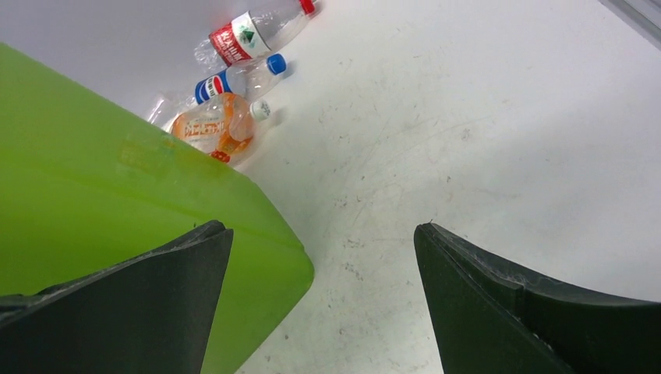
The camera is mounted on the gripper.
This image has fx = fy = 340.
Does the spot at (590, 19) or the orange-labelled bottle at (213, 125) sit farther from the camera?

Farther: the orange-labelled bottle at (213, 125)

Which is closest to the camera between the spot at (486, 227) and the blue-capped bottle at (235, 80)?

The nearer one is the spot at (486, 227).

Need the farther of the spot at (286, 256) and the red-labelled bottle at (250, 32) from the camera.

The red-labelled bottle at (250, 32), it's more distant.

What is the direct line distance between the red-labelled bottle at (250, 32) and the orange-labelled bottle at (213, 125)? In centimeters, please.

I'd say 17.3 cm.

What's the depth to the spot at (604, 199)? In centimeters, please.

Close to 29.6 cm.

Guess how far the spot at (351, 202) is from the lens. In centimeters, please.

The spot at (351, 202) sits about 42.9 cm away.

